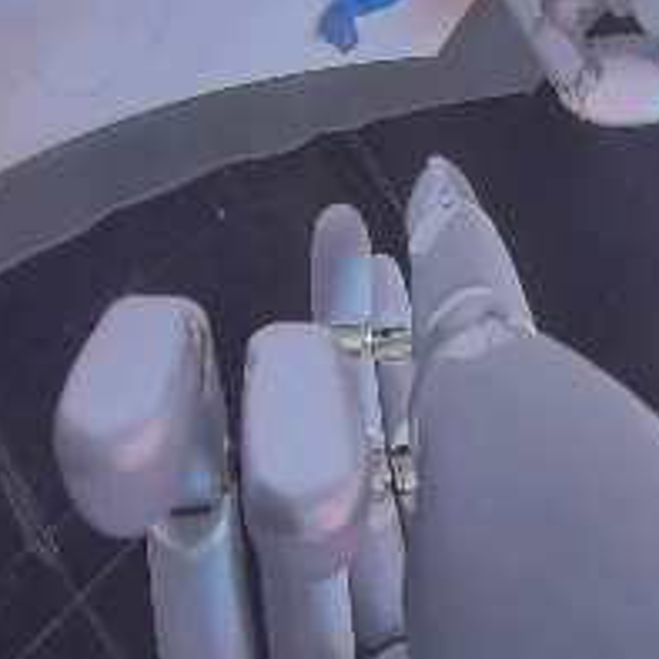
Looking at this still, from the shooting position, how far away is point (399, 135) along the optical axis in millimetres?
963

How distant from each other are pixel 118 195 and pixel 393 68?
23.9cm

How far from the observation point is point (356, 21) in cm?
28.9

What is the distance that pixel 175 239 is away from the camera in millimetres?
748

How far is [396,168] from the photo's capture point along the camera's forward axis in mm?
996

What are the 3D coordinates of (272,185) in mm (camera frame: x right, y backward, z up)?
(-114, -862, 213)

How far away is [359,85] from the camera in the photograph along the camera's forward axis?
36.8cm

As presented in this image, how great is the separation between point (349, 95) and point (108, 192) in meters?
0.203

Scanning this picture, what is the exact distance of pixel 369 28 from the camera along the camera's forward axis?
30.6 centimetres

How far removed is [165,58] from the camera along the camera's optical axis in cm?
21.7

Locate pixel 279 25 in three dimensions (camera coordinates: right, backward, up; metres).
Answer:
(-0.037, -0.249, 0.139)

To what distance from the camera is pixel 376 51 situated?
0.338m

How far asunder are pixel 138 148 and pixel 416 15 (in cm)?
21.8

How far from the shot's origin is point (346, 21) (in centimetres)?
25.8

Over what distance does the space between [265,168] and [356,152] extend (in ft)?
0.767

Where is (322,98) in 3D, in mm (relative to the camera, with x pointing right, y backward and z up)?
(-12, -349, 144)
